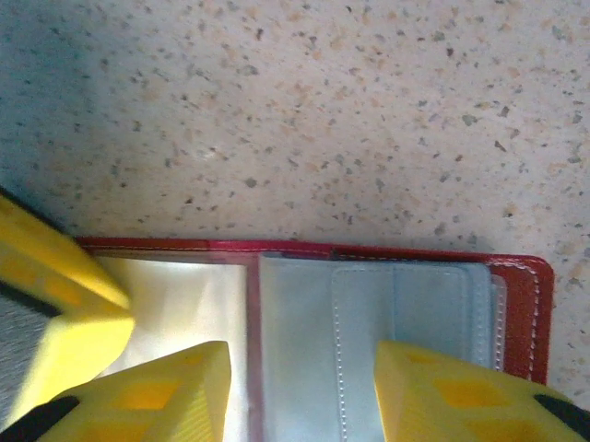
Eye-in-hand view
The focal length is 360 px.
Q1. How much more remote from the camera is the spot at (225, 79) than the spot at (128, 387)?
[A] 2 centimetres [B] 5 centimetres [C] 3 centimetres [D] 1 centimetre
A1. B

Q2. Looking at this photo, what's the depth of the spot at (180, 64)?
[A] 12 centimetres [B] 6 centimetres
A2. A

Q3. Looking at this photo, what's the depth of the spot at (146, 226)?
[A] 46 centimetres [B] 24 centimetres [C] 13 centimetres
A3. C

